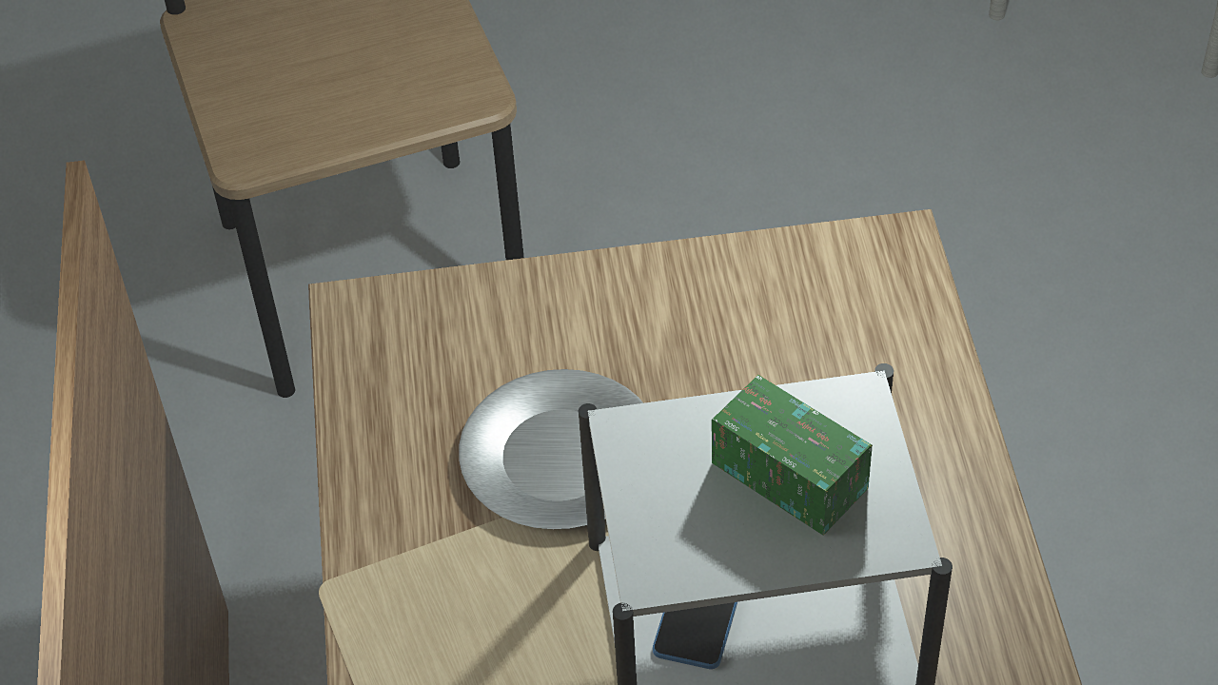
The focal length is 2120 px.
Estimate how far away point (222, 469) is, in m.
3.149
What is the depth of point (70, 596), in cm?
196.5
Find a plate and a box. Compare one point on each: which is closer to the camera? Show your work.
Plate: pixel (535, 445), depth ≈ 230.9 cm
Box: pixel (791, 454), depth ≈ 192.6 cm
Comparison: 192.6 < 230.9
Answer: box
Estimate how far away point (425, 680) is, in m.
2.126
